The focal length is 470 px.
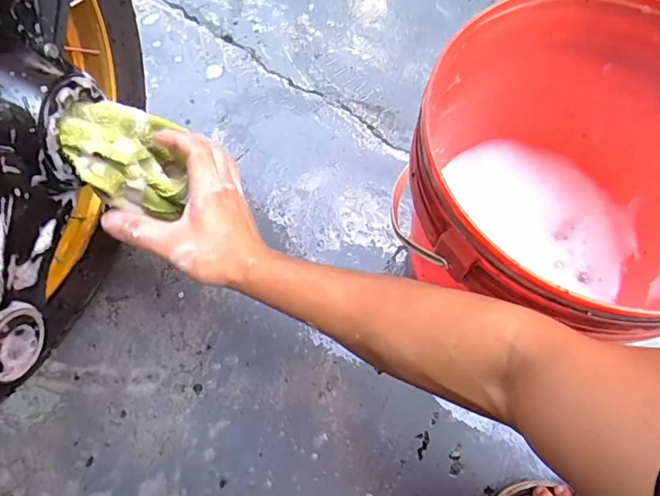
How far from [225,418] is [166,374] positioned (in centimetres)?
10.1

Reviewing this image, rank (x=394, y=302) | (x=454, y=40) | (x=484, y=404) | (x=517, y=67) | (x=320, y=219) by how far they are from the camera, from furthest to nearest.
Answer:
(x=320, y=219), (x=517, y=67), (x=454, y=40), (x=394, y=302), (x=484, y=404)

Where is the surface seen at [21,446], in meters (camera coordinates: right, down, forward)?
(-0.389, 0.251, 0.643)

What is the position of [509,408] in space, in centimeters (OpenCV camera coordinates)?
(11.4, 10.1, 29.4)

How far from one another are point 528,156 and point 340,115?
1.069 ft

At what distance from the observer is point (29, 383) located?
2.185 feet

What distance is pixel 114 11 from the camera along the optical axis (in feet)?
1.87

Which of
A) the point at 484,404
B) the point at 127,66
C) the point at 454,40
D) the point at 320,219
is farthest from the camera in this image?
the point at 320,219

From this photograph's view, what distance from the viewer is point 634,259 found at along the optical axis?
0.55 metres

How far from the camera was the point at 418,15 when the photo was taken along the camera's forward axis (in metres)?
0.86

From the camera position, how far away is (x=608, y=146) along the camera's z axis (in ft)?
1.74

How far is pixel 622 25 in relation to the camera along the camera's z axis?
41.2cm

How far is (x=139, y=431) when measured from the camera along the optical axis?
639 mm

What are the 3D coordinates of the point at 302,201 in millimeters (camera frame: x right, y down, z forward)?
(-40, -74, 740)

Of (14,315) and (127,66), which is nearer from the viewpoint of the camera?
(14,315)

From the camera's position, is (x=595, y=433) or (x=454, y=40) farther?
(x=454, y=40)

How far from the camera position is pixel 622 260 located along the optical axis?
560mm

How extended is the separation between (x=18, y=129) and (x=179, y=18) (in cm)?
65.2

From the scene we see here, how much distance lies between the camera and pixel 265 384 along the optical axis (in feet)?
2.13

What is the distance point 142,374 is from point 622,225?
64.9 cm

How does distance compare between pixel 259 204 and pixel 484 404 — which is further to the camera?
pixel 259 204

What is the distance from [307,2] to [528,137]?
21.25 inches

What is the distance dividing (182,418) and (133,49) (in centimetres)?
47.8
